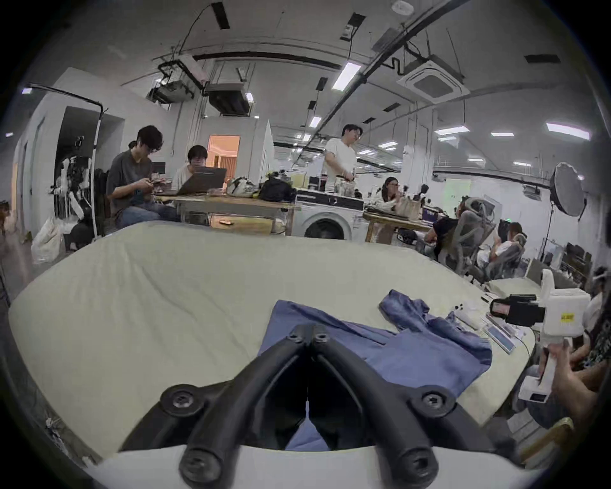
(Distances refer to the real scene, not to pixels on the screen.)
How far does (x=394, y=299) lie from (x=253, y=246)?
640mm

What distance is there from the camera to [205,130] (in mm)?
4713

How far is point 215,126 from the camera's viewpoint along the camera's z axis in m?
4.781

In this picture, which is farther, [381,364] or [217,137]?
[217,137]

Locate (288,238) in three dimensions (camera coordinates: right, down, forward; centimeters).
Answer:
(-10.4, -3.8, 106.8)

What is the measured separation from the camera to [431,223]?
1.820 metres

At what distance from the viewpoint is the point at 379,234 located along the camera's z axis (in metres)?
2.237

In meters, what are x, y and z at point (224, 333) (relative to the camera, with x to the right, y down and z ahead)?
(-0.165, 0.178, 0.315)

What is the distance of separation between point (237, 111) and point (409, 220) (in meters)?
5.901

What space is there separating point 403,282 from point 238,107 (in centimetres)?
614.6

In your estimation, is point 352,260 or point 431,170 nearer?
point 352,260

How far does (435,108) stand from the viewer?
4457mm

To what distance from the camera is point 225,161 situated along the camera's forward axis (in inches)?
210.89

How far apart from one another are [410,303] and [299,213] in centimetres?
107.8

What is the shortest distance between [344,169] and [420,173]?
227.43 inches

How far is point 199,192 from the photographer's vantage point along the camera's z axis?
3.867ft

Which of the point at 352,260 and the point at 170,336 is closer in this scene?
the point at 170,336

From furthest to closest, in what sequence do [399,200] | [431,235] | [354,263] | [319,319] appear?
[399,200] → [431,235] → [354,263] → [319,319]

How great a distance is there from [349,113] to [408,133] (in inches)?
125.51

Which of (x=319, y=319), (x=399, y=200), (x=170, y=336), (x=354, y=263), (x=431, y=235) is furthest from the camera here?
(x=399, y=200)

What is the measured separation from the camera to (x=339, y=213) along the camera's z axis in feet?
4.760

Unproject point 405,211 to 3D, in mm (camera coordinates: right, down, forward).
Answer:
(1018, -344, 1647)

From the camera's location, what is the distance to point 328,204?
1.411 metres
